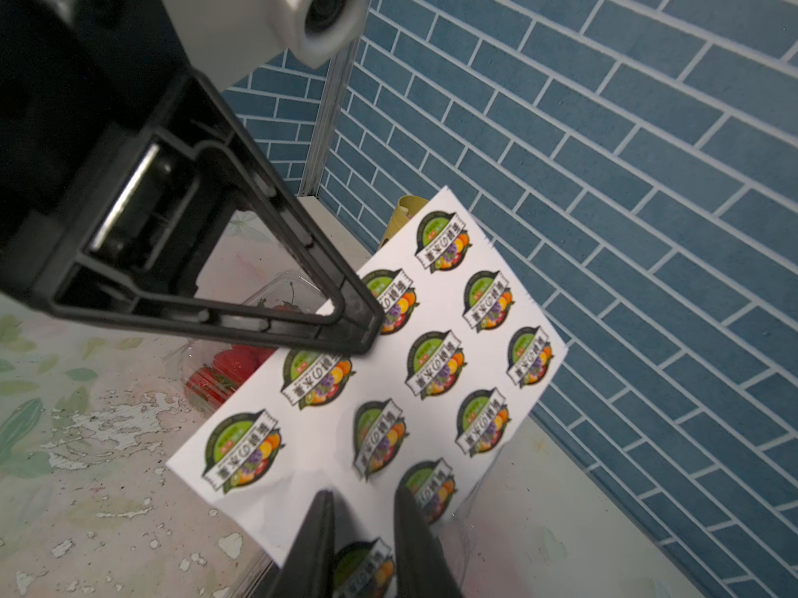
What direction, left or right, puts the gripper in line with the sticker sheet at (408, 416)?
right
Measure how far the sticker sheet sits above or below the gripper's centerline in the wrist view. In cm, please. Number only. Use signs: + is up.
0.9
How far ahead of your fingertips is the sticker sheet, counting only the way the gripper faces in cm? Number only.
2.2
